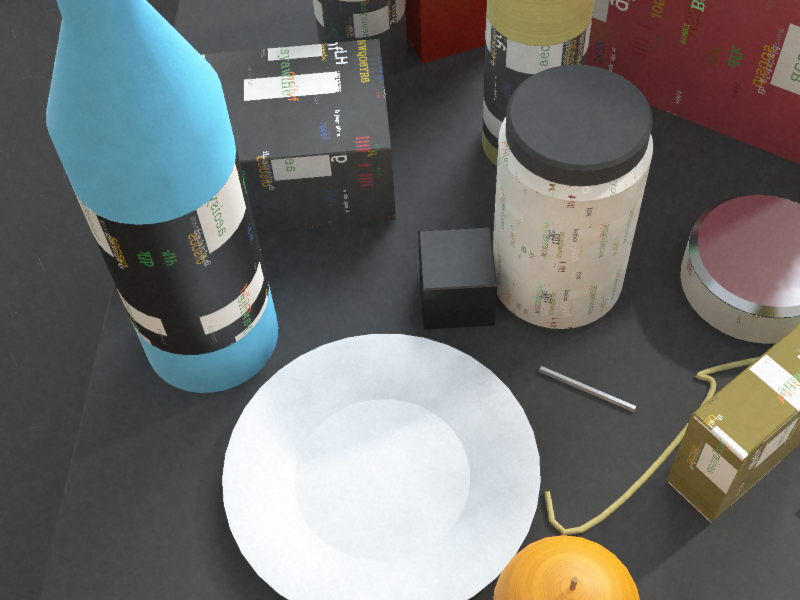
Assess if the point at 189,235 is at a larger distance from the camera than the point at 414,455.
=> nope
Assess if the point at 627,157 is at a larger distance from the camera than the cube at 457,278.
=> nope
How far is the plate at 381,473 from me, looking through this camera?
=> roughly 567 mm
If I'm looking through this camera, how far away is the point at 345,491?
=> roughly 562 mm
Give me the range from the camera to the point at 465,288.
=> roughly 588 mm
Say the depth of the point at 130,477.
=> roughly 576 mm
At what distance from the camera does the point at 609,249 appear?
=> roughly 558 mm
